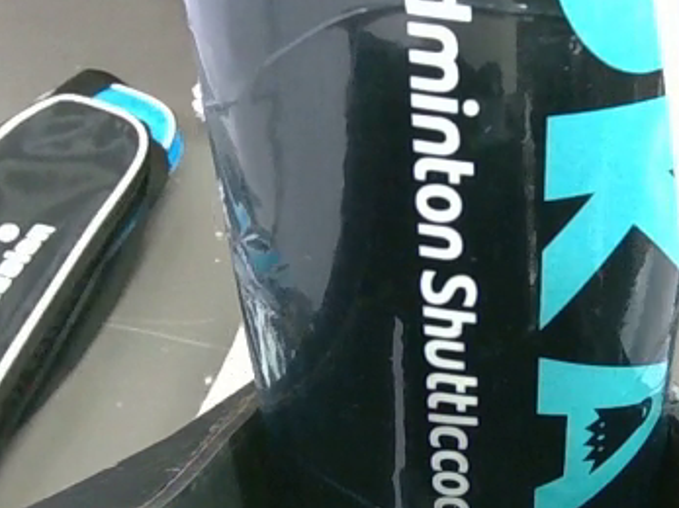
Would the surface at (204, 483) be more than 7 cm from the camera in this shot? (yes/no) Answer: yes
